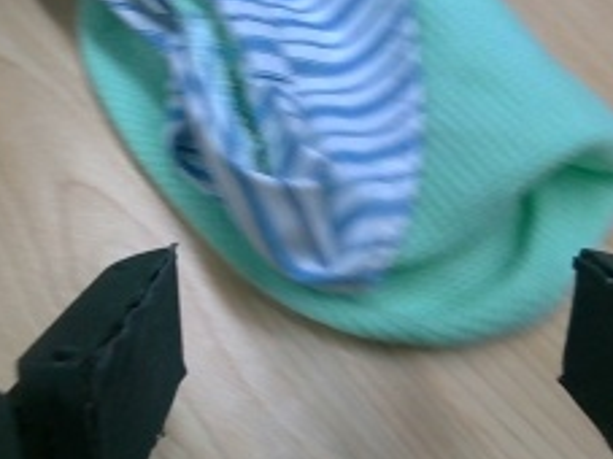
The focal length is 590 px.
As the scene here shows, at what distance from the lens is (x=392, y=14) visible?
0.505 feet

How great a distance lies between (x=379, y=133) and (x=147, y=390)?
0.089 metres

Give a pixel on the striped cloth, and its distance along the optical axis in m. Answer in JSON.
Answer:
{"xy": [306, 74], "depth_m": 0.151}

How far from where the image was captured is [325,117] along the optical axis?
0.474 ft

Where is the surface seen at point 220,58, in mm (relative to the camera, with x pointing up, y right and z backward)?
(42, -21, -146)

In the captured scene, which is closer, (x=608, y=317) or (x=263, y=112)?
(x=608, y=317)

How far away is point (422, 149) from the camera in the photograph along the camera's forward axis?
14.3 centimetres

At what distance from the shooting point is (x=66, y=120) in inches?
6.14

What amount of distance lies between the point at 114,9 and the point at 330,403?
0.388 feet

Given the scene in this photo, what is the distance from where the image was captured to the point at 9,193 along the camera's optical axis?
0.469ft

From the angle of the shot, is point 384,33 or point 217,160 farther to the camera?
point 384,33

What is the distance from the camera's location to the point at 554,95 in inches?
5.62

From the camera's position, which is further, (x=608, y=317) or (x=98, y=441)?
(x=608, y=317)

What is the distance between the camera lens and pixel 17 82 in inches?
6.26

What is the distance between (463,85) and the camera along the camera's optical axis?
0.146 metres

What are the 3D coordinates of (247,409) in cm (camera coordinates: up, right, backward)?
(-3.9, -1.3, -12.7)

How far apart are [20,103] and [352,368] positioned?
0.358 feet

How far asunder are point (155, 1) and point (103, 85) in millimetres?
26

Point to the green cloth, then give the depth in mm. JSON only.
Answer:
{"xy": [506, 182], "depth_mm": 136}
